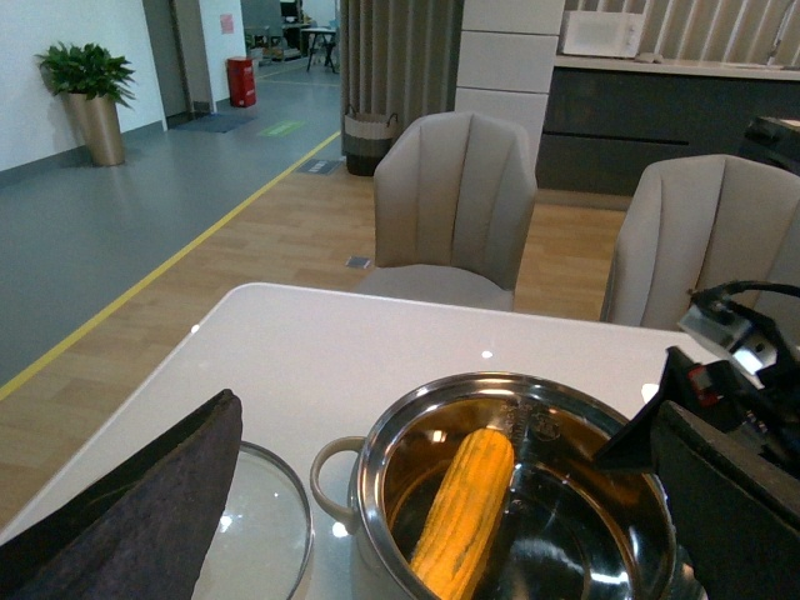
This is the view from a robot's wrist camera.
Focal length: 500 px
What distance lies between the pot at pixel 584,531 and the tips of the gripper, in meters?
Around 0.389 meters, I'd say.
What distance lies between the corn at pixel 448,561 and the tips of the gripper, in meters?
Around 0.285 meters, I'd say.
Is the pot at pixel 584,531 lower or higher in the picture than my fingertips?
The pot at pixel 584,531 is lower in the picture.
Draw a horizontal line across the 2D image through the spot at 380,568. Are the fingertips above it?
Yes.
